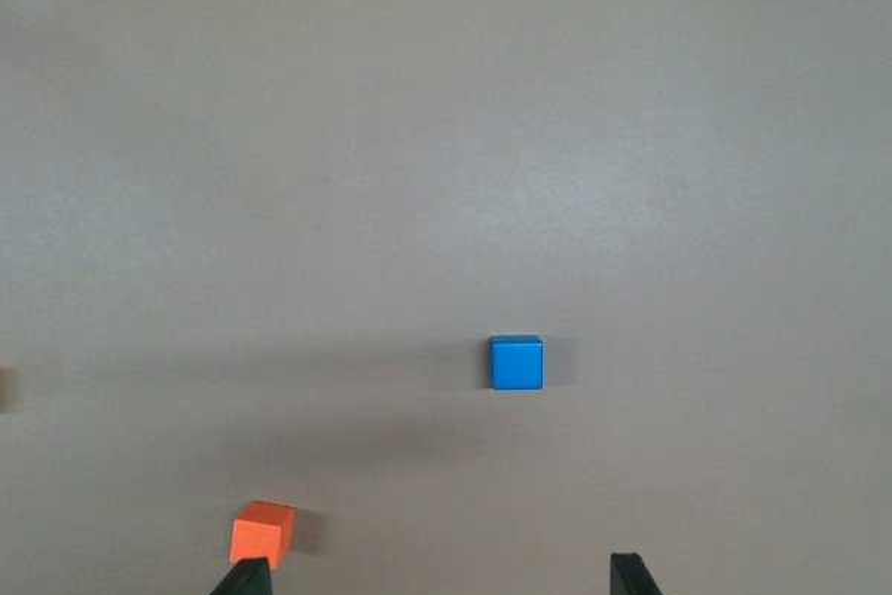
In the gripper's own coordinates, how far up or down is the blue block at [516, 353] from its approach axis?
up: 0.6 inches
Along the approach axis only, how far from the fingertips to the blue block at [516, 353]?
(A) 27.5 inches (B) 16.1 inches
B
Does the blue block at [516, 353] sit on the left-hand side of the gripper in this picture?
(A) No (B) Yes
A
